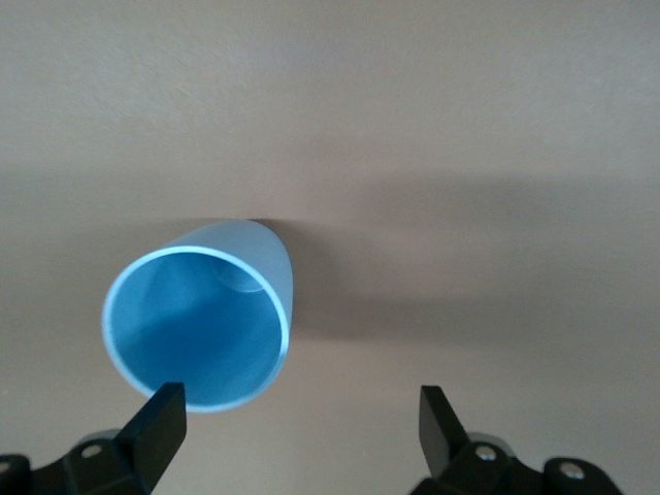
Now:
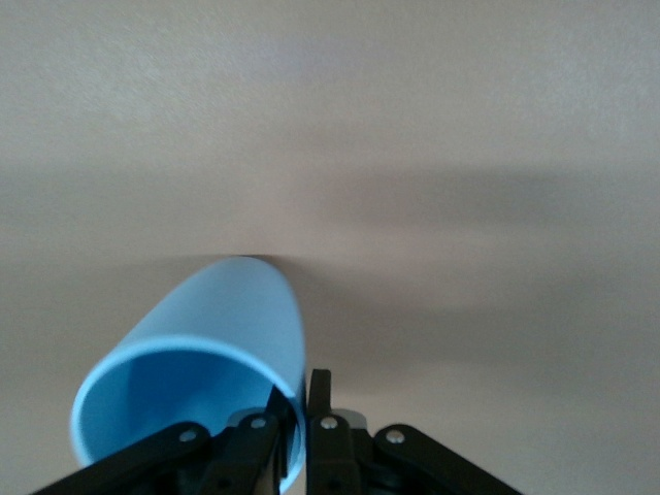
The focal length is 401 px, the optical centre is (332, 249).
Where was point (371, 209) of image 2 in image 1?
[365, 206]
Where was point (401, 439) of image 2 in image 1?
on the gripper
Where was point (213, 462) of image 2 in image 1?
on the gripper
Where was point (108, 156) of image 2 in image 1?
[137, 154]
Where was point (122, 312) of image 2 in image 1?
hidden
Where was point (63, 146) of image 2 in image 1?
[97, 145]
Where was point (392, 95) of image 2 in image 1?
[384, 108]
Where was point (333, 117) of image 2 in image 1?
[334, 125]
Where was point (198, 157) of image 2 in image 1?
[216, 157]
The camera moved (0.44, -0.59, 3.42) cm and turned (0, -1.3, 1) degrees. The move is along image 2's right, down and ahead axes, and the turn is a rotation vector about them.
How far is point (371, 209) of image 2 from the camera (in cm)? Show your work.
In image 1: (365, 206)
Lens distortion: small
With the camera's turn undone = (365, 206) rotated by (0, 1.3, -1) degrees = (373, 205)
Shift in y = 205 - 209 = -4 px, too small to triangulate
Estimated depth ≈ 21.7 cm
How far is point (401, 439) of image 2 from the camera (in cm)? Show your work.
In image 1: it moves with the camera, so can't triangulate
Estimated depth ≈ 10.7 cm
